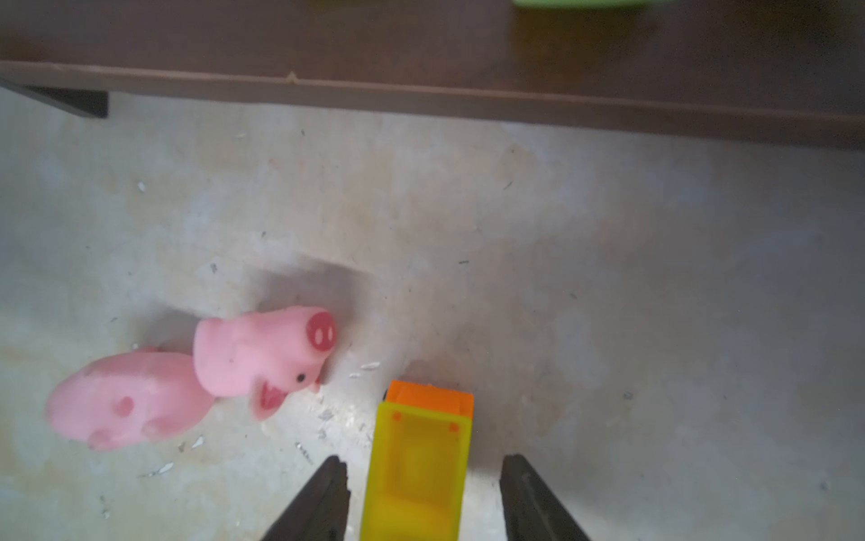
Left or right: which way must the jaws travel to line up with the pig at (259, 354)?

Left.

Estimate depth: the pig at (259, 354). Roughly is fine.

4 inches.

